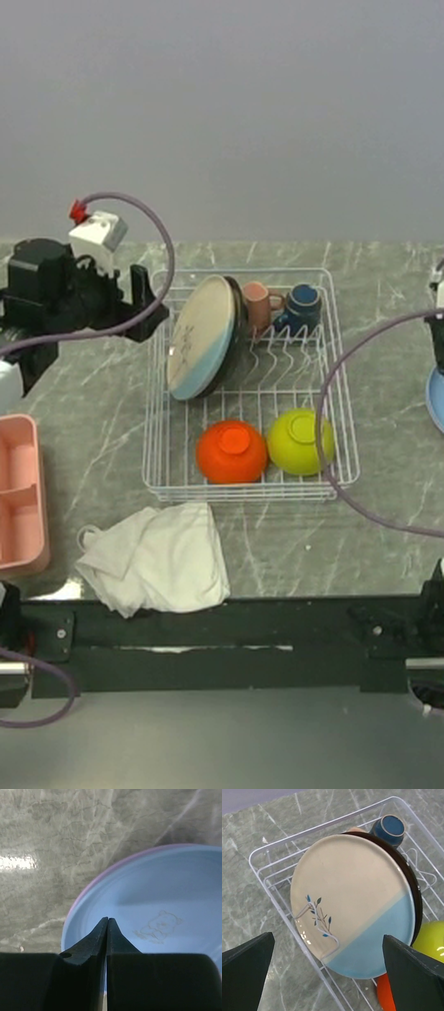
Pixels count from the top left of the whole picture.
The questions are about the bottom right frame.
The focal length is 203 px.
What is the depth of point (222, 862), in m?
0.383
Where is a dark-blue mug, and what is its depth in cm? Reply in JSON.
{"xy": [388, 829], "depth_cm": 36.4}
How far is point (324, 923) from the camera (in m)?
0.323
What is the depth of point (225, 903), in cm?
36.1
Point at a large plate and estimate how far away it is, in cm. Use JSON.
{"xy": [352, 908], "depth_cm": 28.3}
